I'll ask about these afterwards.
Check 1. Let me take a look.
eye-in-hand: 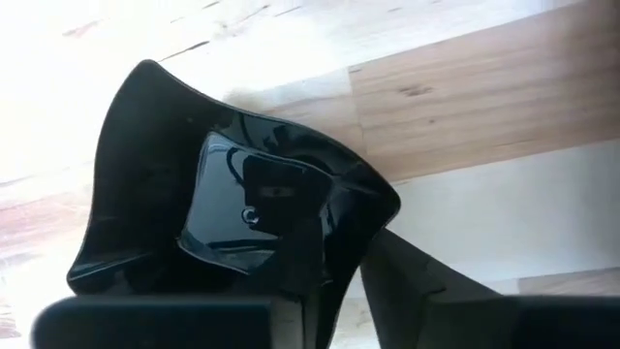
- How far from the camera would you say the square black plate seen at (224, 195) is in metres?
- approx. 0.104 m
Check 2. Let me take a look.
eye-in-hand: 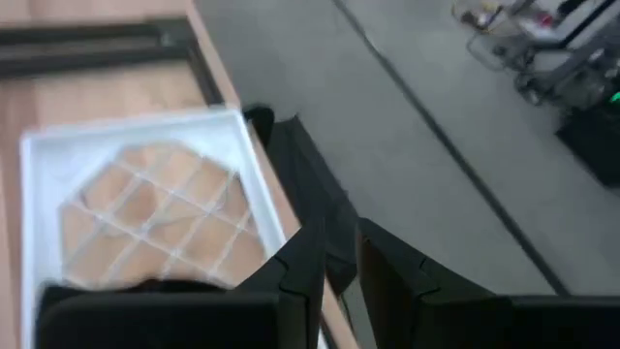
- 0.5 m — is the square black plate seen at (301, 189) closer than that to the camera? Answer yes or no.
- no
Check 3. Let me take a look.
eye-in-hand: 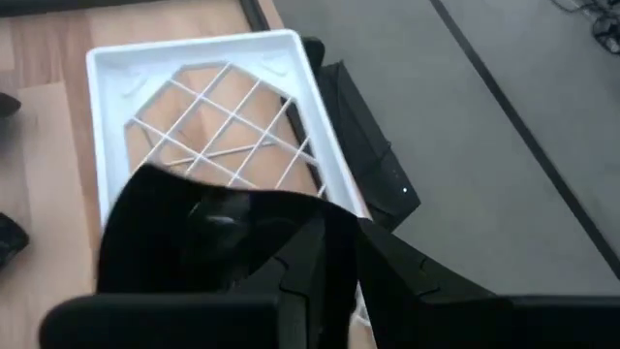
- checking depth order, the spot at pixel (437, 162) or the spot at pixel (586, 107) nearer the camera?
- the spot at pixel (437, 162)
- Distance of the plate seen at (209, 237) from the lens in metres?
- approx. 0.131 m
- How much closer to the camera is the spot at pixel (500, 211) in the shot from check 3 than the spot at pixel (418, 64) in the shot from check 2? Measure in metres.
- 0.630 m
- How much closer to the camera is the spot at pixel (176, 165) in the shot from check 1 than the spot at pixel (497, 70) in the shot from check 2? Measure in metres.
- 2.031 m
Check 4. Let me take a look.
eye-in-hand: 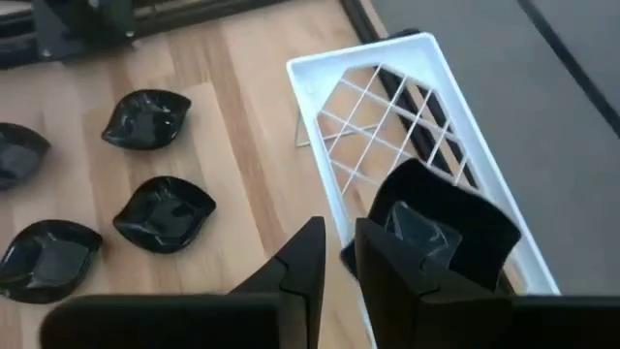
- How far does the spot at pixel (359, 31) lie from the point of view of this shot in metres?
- approx. 0.448 m
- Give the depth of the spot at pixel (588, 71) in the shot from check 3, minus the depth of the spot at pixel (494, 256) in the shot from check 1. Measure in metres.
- 1.549 m
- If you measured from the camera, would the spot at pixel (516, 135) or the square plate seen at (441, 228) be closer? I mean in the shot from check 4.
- the square plate seen at (441, 228)
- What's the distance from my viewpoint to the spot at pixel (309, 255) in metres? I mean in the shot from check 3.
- approx. 0.077 m
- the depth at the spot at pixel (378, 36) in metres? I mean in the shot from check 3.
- approx. 1.535 m
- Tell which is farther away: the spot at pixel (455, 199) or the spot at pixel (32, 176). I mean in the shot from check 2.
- the spot at pixel (455, 199)
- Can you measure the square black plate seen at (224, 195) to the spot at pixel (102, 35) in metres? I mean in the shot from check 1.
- approx. 0.090 m
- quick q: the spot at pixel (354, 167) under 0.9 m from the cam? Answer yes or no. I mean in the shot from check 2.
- no
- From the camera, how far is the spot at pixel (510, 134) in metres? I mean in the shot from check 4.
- approx. 1.341 m
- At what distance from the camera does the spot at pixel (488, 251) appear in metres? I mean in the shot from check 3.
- approx. 1.248 m
